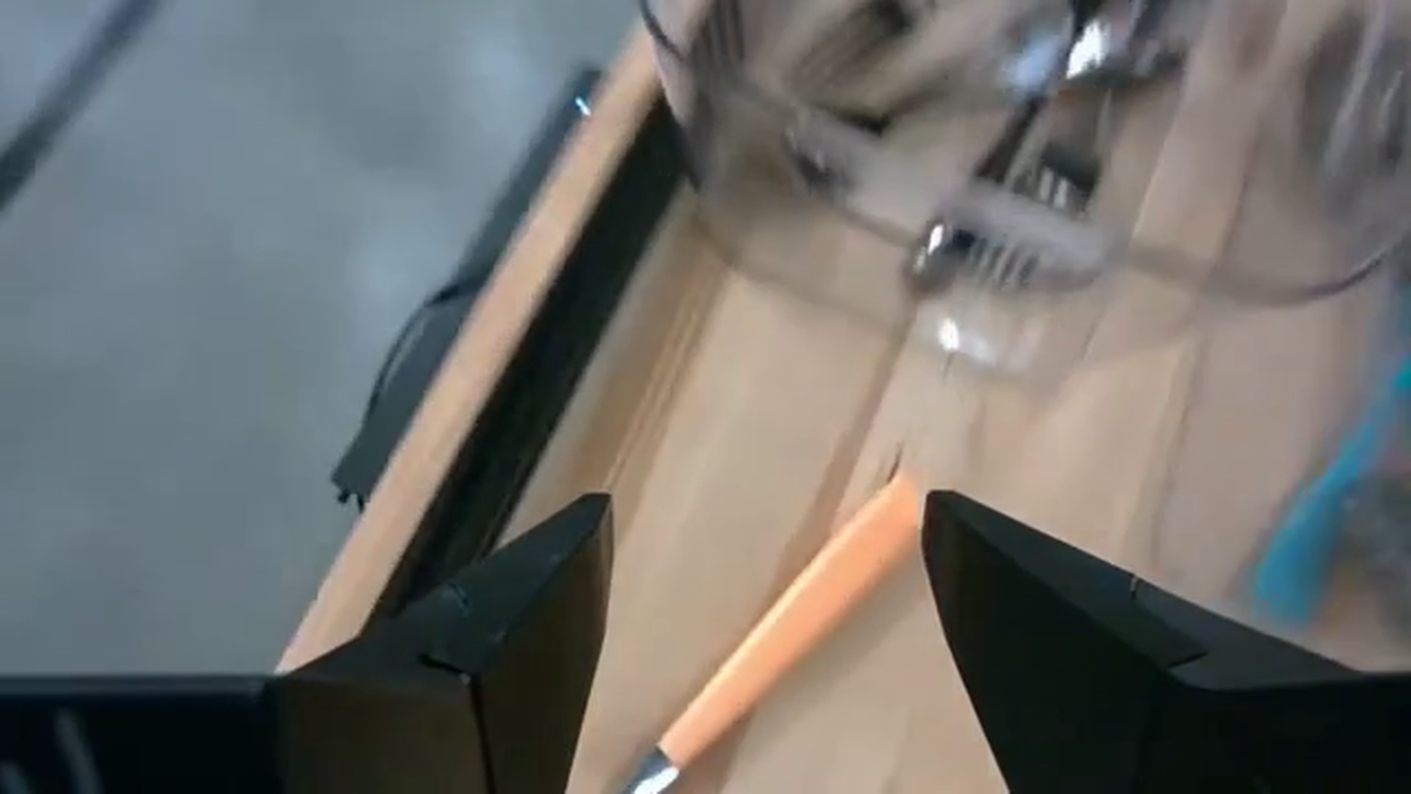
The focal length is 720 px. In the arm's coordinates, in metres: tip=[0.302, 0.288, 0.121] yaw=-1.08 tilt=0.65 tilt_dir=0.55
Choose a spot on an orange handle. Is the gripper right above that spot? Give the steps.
Orange handle: pixel (796, 629)
Going straight down, the gripper lands at: (760, 579)
Offset right in the image ≈ 0.011 m
Offset up in the image ≈ -0.016 m
Image right, in the arm's axes = (cos(yaw), sin(yaw)) = (cos(-1.08), sin(-1.08)) = (0.471, -0.882)
Image up, in the arm's axes = (-sin(yaw), cos(yaw)) = (0.882, 0.471)
Move = offset right × image right + offset up × image up = 0.011 × (0.471, -0.882) + (-0.016) × (0.882, 0.471) = (-0.009, -0.017) m
New position = tip + move = (0.302, 0.288) + (-0.009, -0.017) = (0.293, 0.271) m
Length of the move = √((-0.009)² + (-0.017)²) = 0.019 m
Lined up (within 0.02 m)? 0.019 < 0.02, so yes
